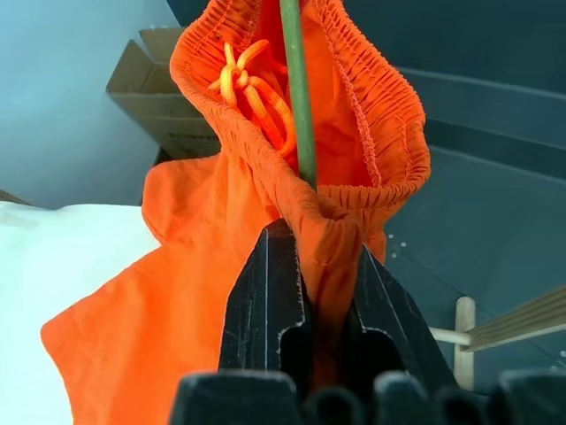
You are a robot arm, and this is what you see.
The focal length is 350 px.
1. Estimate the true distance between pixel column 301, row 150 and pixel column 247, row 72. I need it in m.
~0.064 meters.
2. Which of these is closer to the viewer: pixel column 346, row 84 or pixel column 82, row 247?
Pixel column 346, row 84.
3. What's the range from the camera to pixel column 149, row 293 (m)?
~0.258 meters.
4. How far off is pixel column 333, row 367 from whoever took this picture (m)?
~0.064 meters.
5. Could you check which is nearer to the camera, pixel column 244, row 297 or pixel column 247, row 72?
Pixel column 244, row 297.
